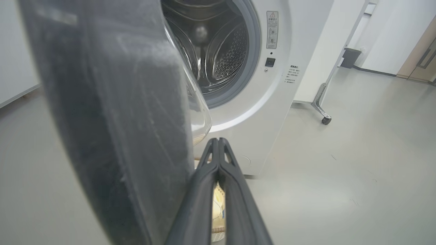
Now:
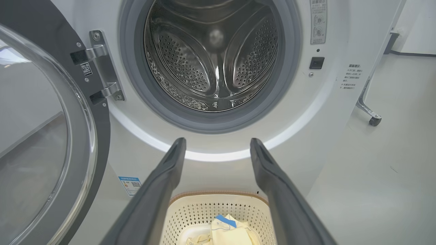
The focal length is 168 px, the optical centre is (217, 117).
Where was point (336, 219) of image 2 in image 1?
[283, 190]
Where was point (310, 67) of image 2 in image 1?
[266, 65]
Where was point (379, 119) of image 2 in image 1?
[329, 119]
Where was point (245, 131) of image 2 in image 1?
[216, 110]
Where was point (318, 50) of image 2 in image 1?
[271, 53]
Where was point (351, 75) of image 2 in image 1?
[292, 73]
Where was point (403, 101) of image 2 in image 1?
[354, 108]
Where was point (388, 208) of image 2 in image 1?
[324, 185]
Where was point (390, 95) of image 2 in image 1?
[344, 102]
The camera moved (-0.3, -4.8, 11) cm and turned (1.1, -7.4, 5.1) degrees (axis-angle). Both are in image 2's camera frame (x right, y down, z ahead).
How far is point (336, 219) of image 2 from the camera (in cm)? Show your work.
Match in image 1: (283, 190)
Lens distortion: too large to triangulate
Depth by eye ≈ 51.3 cm
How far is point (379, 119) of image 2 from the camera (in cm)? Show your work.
Match in image 1: (329, 119)
Lens distortion: too large to triangulate
Depth by eye ≈ 90.1 cm
